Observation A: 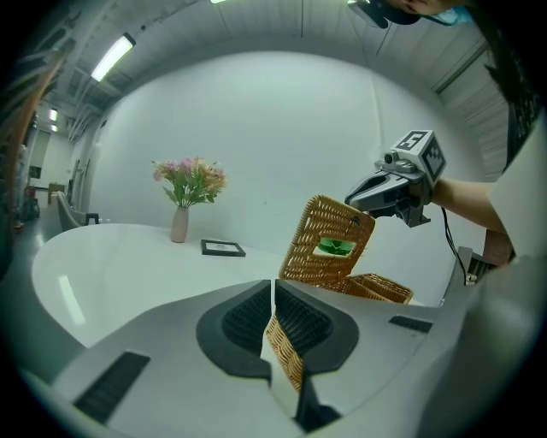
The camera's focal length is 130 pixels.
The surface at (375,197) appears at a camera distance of 0.169 m.
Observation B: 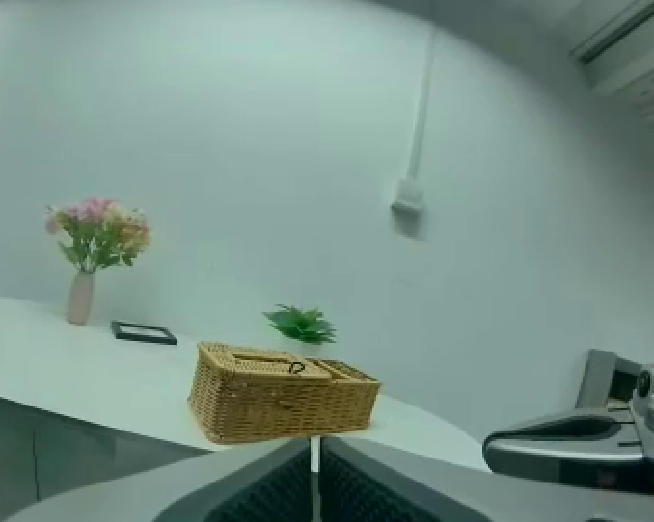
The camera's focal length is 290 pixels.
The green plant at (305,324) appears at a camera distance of 0.707 m.
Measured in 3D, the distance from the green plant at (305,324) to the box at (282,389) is 0.337 m.
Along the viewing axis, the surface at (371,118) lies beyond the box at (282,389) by 0.619 m.
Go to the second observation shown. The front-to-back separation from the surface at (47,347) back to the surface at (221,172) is 0.505 m.
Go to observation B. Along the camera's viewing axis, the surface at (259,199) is 0.892 m out.
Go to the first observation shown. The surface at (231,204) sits 0.606 m from the camera.
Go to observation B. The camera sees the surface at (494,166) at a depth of 1.052 m.
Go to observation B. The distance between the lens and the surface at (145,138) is 0.864 m.
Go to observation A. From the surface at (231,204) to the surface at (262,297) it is 0.568 m.
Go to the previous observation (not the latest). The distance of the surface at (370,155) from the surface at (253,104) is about 0.707 m.
